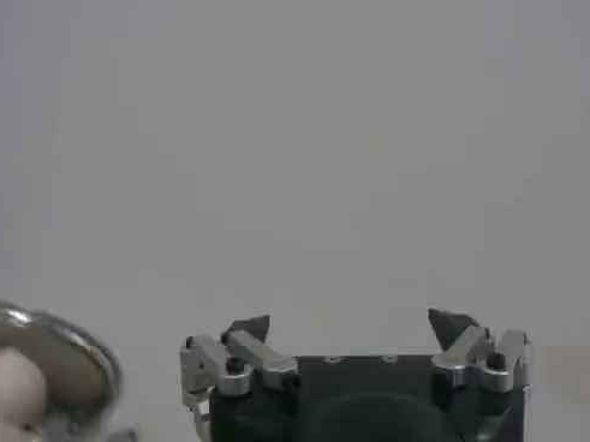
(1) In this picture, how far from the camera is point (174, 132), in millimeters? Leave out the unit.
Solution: 649
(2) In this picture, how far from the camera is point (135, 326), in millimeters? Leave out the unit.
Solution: 632
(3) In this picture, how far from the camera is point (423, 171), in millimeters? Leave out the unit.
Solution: 504
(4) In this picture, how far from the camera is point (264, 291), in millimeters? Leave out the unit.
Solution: 575
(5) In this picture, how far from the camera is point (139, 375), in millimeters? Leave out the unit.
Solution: 618
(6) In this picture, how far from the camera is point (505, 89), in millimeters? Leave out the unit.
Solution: 474
